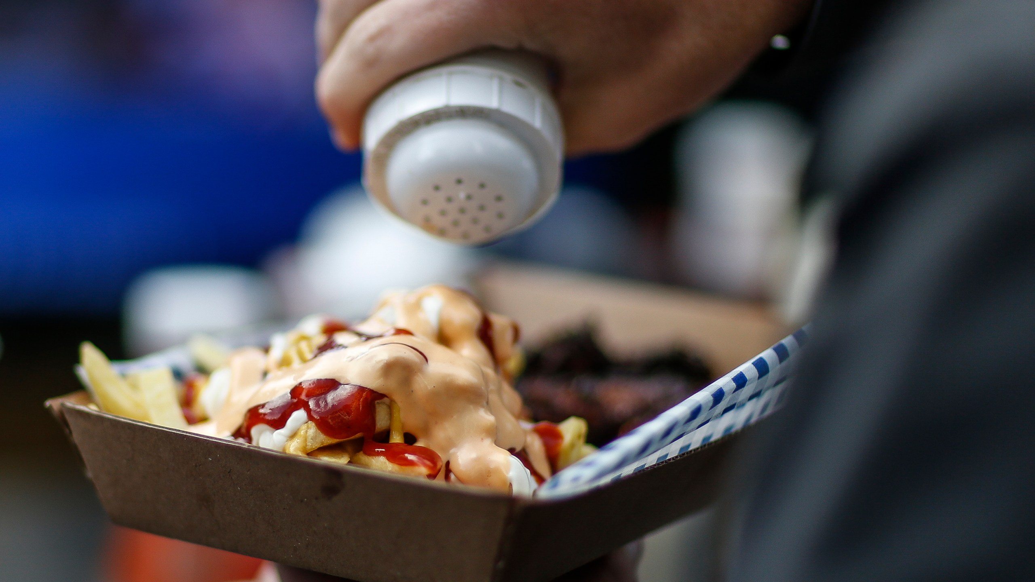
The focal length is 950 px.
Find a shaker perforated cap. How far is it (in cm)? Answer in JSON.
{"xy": [467, 146], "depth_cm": 29.5}
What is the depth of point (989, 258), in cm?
17.6
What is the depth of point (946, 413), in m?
0.179
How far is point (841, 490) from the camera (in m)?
0.186
